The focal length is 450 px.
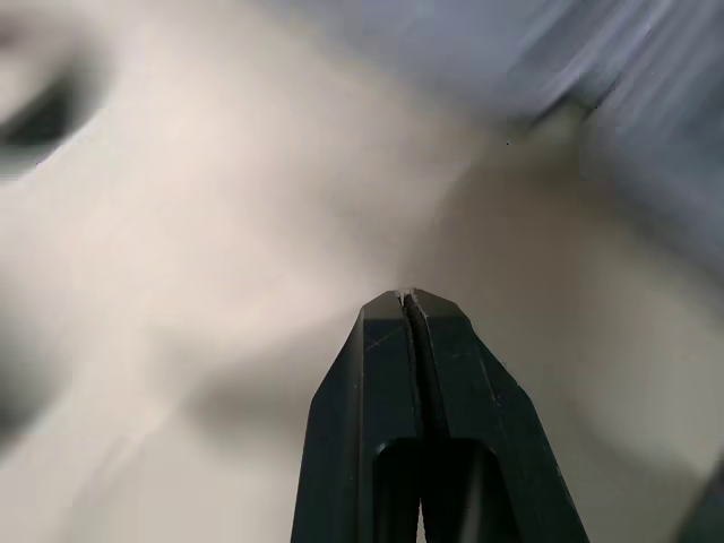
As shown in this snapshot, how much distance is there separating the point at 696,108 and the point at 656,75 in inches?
0.51

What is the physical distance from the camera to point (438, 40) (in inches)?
4.69

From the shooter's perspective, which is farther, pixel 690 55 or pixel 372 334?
pixel 690 55

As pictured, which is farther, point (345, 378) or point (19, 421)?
point (19, 421)

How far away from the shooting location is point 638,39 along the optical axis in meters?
0.12

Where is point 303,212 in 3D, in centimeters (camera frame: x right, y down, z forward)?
(-1.5, -1.4, 11.3)

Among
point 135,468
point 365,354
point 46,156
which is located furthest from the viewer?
point 46,156

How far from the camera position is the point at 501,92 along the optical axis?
115 mm

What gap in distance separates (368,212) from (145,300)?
59mm

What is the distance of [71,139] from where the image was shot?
4.62 inches

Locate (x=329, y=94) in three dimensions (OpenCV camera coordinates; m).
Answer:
(-0.009, -0.048, 0.121)

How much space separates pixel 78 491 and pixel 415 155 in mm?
111

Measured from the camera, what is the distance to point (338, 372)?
7.0cm

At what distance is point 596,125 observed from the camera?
0.11 metres

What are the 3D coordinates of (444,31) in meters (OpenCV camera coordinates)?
(0.022, -0.064, 0.120)

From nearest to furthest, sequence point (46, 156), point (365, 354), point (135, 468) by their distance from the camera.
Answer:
1. point (365, 354)
2. point (135, 468)
3. point (46, 156)

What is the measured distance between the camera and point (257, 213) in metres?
0.11

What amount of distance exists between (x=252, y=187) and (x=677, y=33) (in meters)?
0.12

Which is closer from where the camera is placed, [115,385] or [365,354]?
[365,354]

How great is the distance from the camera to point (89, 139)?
0.12 m

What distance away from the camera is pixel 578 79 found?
0.376 feet

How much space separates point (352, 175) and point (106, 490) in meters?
0.09

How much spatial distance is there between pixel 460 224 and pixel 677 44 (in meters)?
0.07
